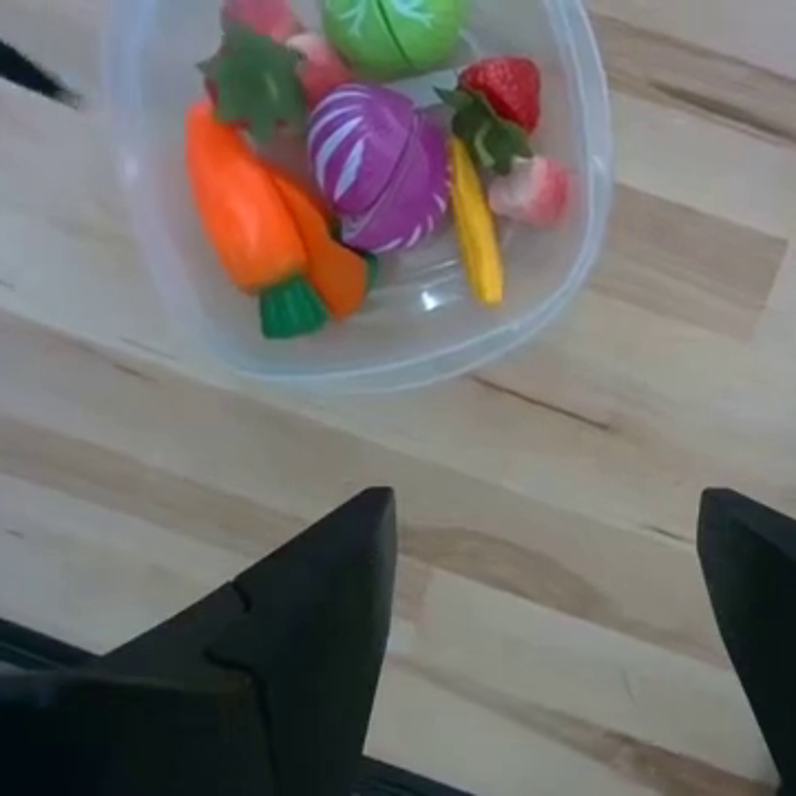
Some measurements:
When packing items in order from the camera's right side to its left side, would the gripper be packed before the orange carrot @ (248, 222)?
yes

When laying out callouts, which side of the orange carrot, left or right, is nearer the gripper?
right

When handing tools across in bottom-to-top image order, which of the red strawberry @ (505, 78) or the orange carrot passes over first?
the orange carrot

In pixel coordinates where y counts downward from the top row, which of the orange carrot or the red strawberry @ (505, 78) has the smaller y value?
the red strawberry

